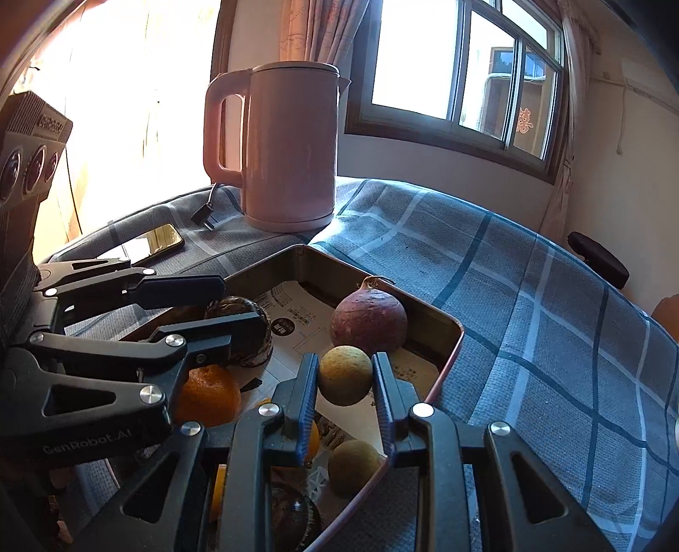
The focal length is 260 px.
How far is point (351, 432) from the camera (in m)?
0.137
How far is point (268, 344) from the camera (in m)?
0.171
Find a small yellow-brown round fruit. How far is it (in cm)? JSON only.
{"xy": [346, 376], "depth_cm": 10.3}
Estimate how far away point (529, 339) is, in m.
0.202
